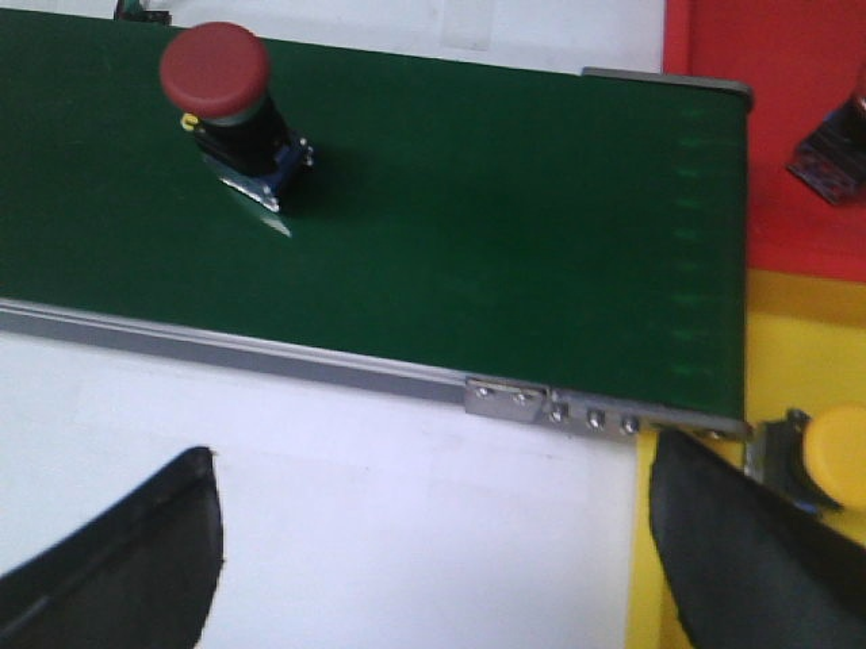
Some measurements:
Would a move to the left bring the gripper in line with the red button at (214,68)?
(A) Yes (B) No
-> (A) Yes
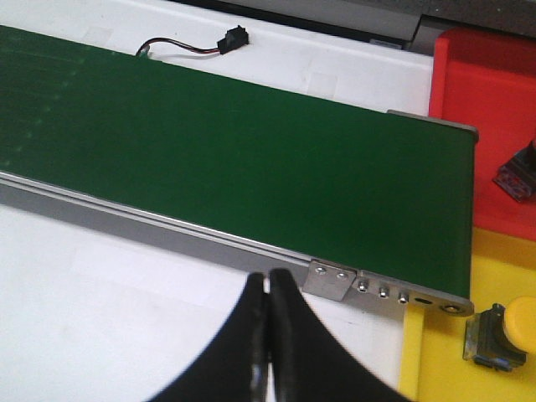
Would a move to the left bring the gripper in line with the yellow tray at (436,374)?
(A) No (B) Yes
-> (A) No
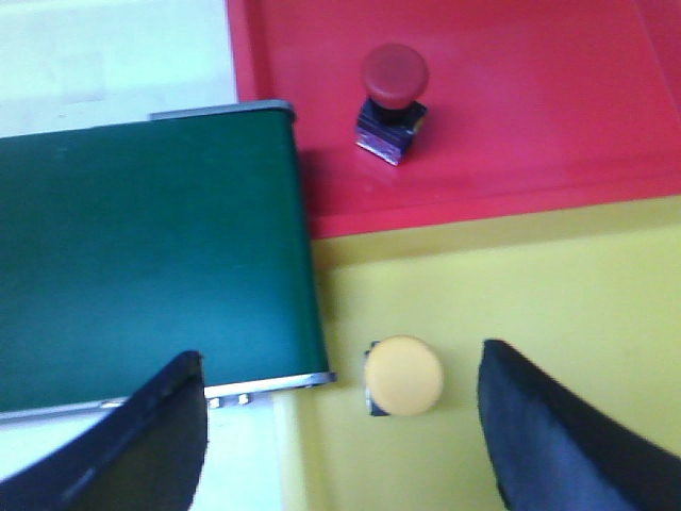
Would a move to the left bring the gripper in line with the red button?
(A) No (B) Yes
-> (A) No
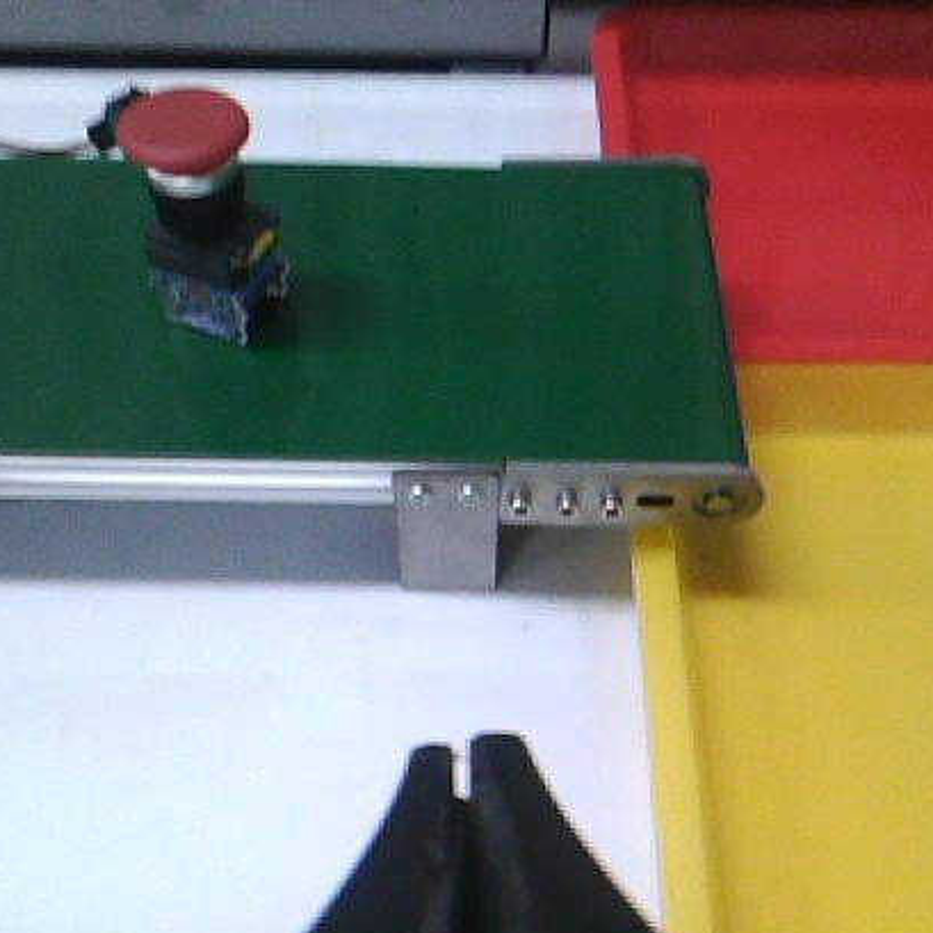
Would a move to the left bring the gripper in line with the yellow tray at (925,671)?
(A) Yes (B) No
-> (B) No
